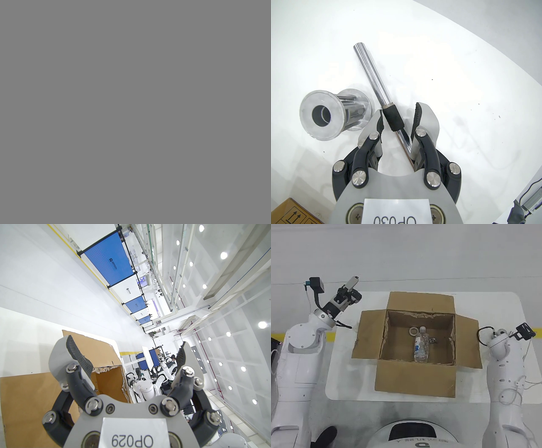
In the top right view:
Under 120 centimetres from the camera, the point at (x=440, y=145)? yes
